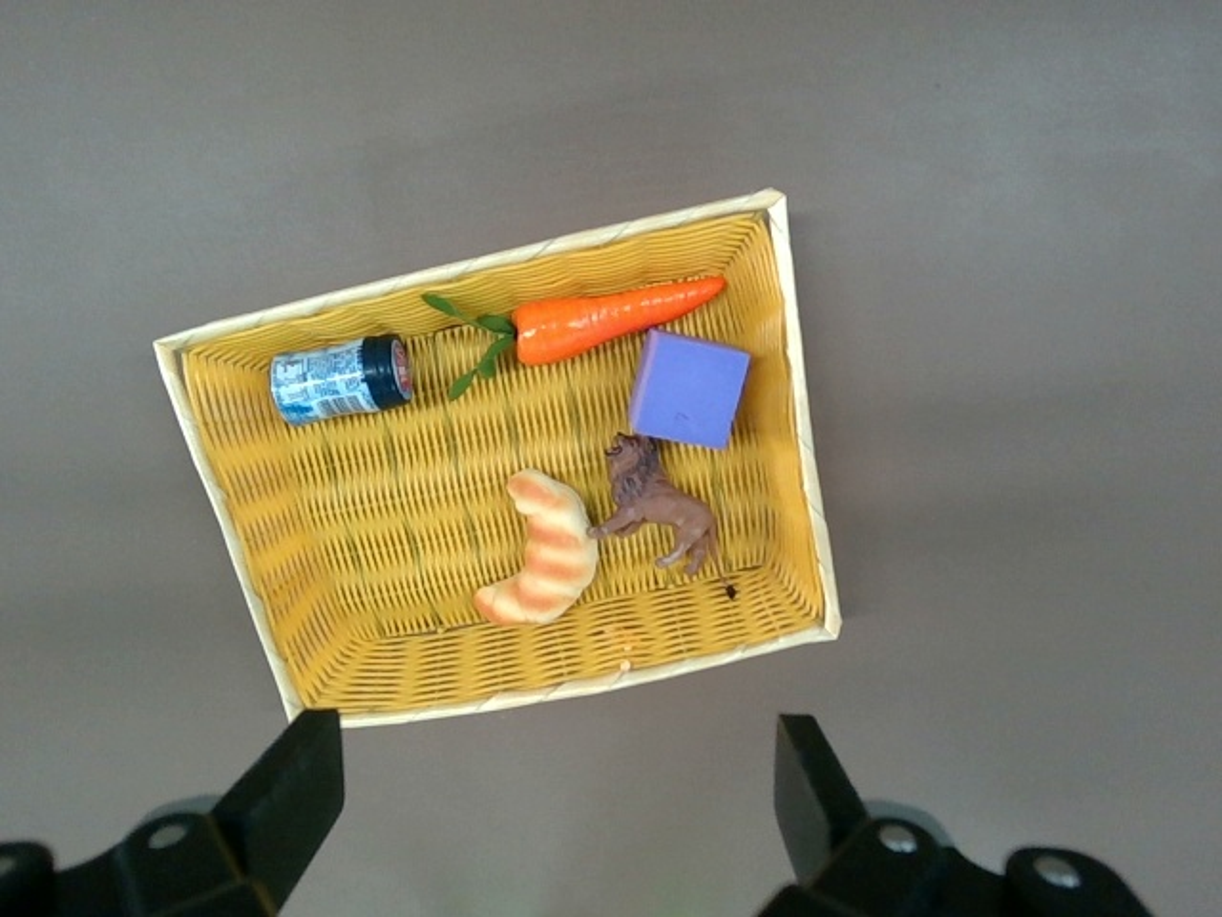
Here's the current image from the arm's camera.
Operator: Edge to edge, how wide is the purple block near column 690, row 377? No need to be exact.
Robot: Around 6 cm.
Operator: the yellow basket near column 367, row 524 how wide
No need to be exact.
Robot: Around 38 cm.
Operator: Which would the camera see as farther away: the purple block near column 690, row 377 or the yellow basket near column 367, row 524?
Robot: The yellow basket.
